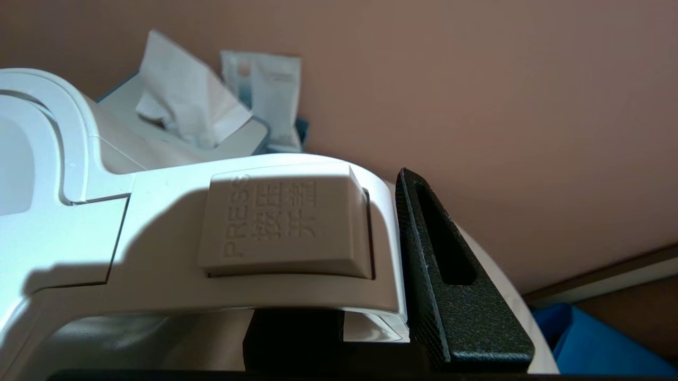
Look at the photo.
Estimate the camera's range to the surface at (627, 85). 37.8cm
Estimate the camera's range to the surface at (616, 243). 60.8cm
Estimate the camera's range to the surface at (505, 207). 57.6cm
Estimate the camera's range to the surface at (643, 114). 40.2cm
